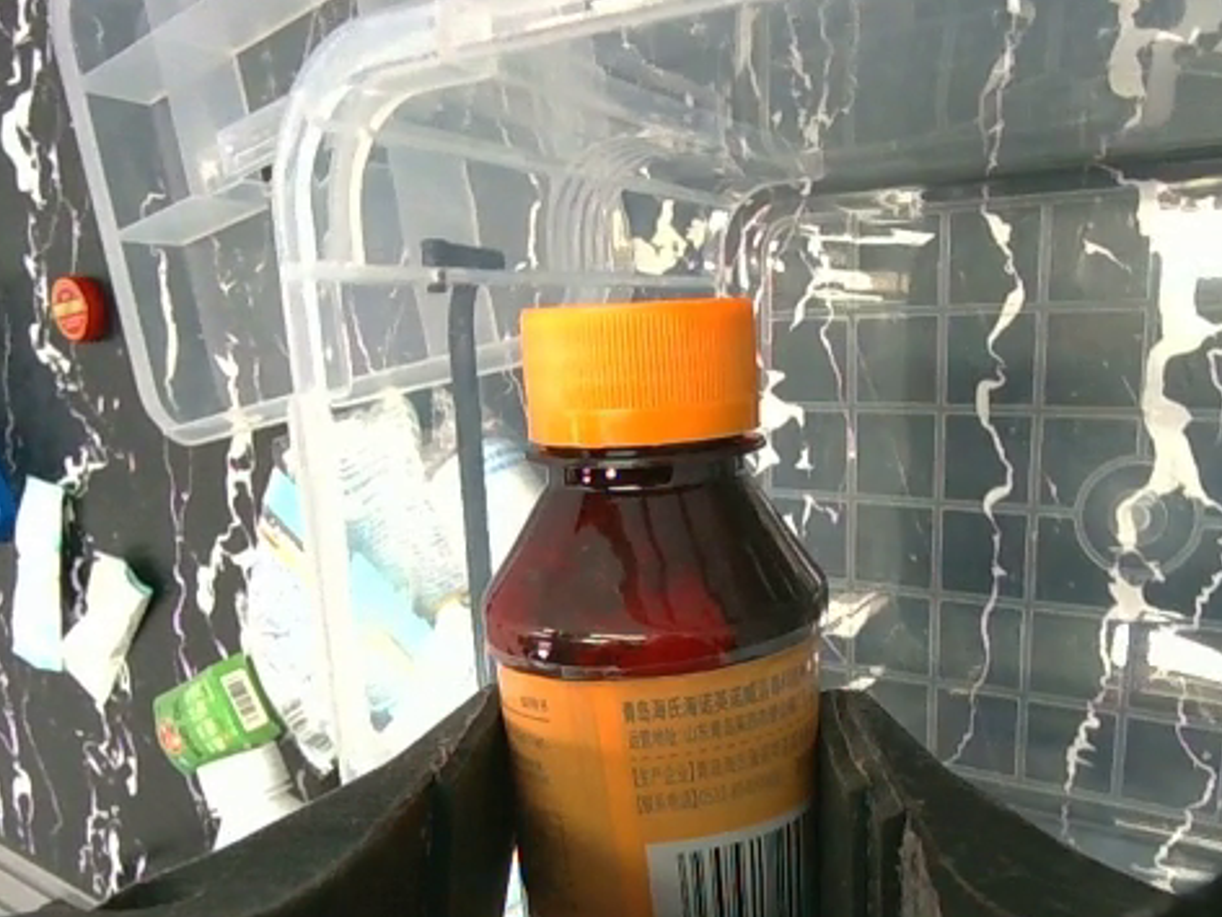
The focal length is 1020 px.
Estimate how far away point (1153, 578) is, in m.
0.216
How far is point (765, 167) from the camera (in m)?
0.222
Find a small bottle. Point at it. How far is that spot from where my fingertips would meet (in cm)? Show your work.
Where the fingertips would meet: pixel (671, 707), depth: about 14.9 cm
Small bottle: pixel (658, 602), depth: about 11.3 cm
Forward = object depth - fingertip depth = 11.3 - 14.9 = -3.6 cm
Right of the fingertips: about 0.1 cm
Down from the fingertips: about -1.6 cm
Total distance = sqrt(forward^2 + right^2 + down^2) = sqrt((-3.6)^2 + 0.1^2 + (-1.6)^2) = 3.9 cm
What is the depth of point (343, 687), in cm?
17.8
